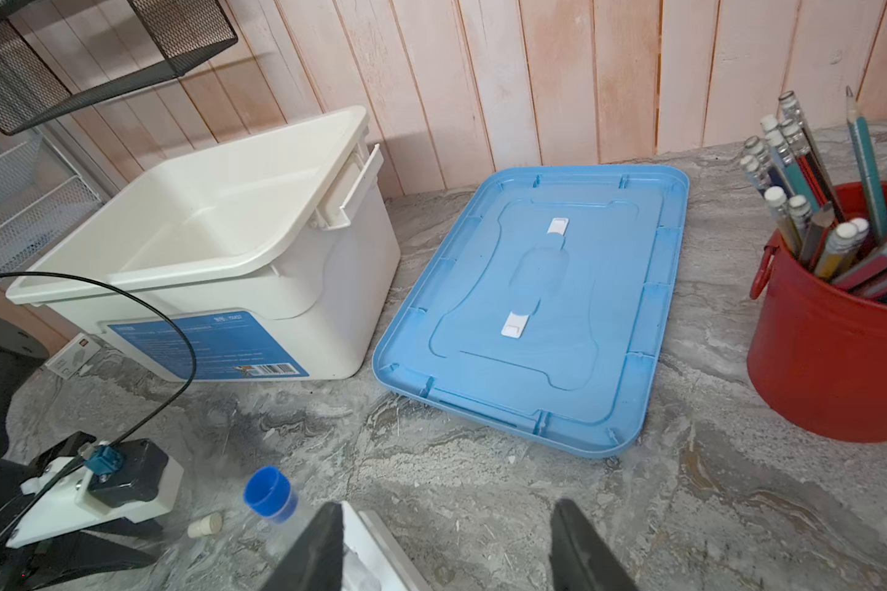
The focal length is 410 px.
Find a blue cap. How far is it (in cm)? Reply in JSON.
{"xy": [272, 498], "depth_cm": 16.3}
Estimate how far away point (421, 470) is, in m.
0.326
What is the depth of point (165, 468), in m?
0.288
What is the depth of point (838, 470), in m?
0.246
